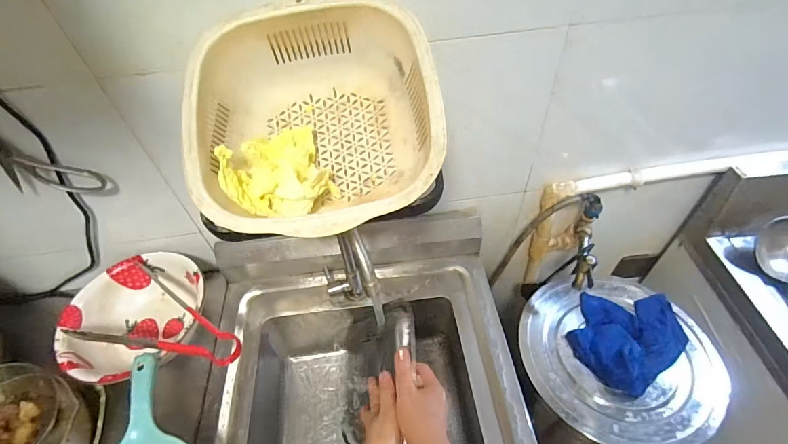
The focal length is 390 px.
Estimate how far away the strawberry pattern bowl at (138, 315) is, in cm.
68.3
